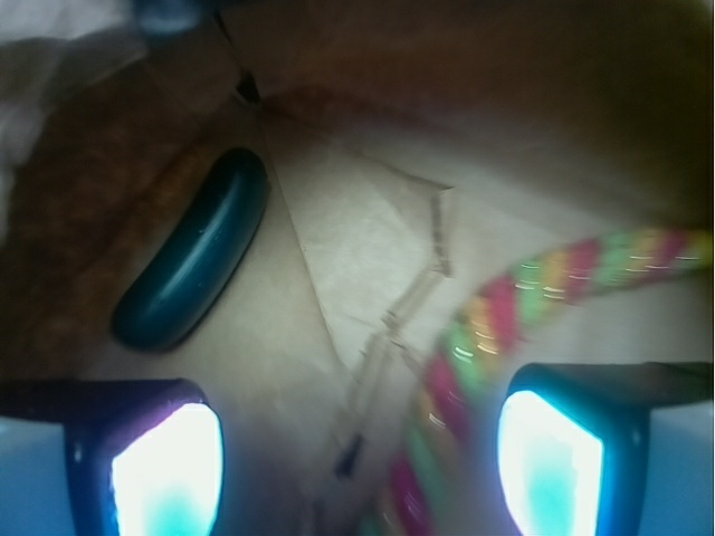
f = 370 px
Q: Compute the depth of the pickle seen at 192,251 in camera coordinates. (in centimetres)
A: Roughly 12 cm from the viewpoint.
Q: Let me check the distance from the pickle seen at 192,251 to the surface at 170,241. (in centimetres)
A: Best guess: 1 cm.
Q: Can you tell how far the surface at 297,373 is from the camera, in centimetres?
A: Somewhere near 12 cm.
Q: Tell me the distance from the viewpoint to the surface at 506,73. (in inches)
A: 4 in, roughly.
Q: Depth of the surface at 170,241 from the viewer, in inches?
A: Estimated at 5 in.
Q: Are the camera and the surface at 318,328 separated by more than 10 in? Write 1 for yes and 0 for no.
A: 0
